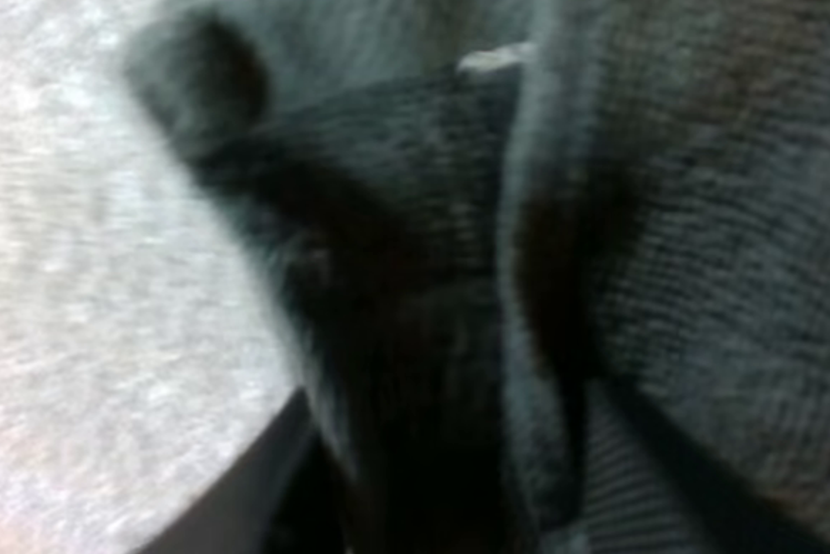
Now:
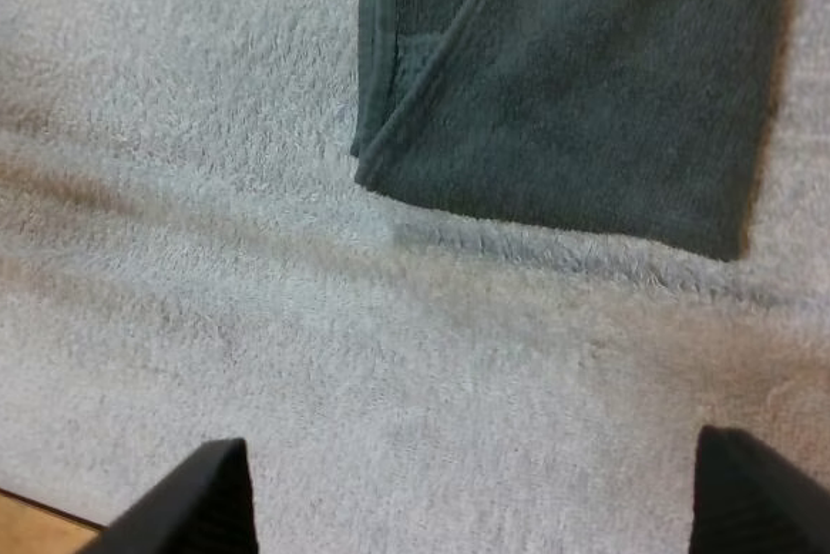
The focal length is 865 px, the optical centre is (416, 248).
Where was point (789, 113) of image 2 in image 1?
out of view
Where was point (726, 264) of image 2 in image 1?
out of view
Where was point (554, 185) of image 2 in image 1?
out of view
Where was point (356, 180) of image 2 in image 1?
out of view
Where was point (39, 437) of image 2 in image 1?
out of view
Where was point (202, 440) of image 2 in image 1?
out of view
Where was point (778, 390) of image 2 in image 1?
out of view
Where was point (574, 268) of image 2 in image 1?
out of view
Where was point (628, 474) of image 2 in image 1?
out of view
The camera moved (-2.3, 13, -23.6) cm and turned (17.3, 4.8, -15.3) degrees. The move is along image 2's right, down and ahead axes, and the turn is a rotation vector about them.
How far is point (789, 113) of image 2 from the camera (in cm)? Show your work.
In image 1: out of view, so can't triangulate
Estimated depth ≈ 30.0 cm
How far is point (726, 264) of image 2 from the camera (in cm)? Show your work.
In image 1: out of view, so can't triangulate
Estimated depth ≈ 30.4 cm
